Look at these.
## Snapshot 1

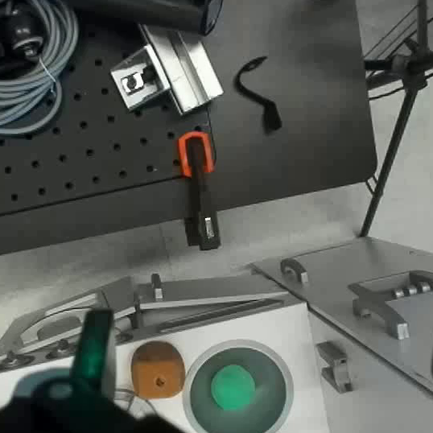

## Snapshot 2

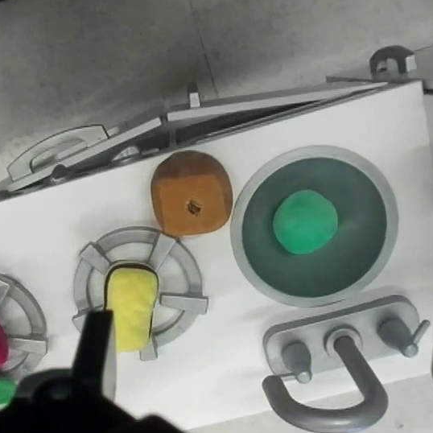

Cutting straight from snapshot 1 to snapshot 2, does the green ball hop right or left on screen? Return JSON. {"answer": "right"}
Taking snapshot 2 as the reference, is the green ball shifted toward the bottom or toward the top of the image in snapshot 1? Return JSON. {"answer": "toward the bottom"}
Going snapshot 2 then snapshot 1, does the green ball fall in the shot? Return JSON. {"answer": "yes"}
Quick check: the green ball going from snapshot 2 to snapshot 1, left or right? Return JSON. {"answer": "left"}
